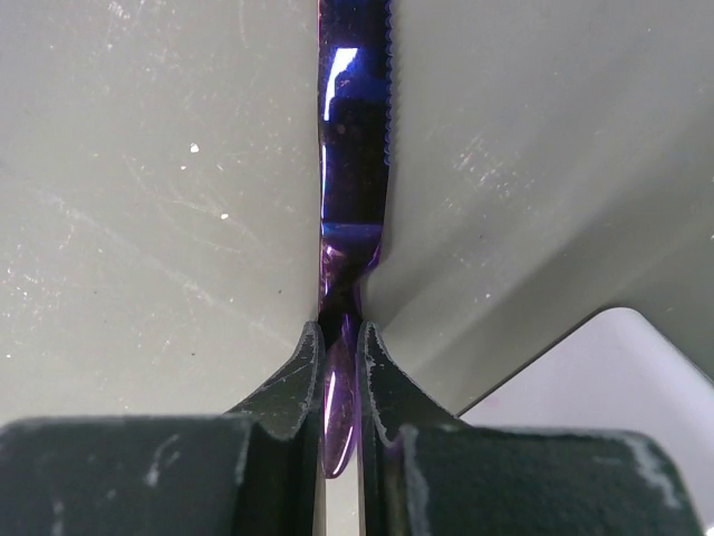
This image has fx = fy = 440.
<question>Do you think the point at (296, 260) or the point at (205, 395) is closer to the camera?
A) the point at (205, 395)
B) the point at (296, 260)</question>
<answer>B) the point at (296, 260)</answer>
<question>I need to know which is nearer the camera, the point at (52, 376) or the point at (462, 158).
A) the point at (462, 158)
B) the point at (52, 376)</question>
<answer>A) the point at (462, 158)</answer>
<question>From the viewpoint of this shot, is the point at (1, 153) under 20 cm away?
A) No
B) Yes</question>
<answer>B) Yes</answer>
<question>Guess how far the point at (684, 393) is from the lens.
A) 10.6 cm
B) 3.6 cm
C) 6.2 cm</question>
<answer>A) 10.6 cm</answer>
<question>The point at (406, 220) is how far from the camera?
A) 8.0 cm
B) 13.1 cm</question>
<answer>B) 13.1 cm</answer>
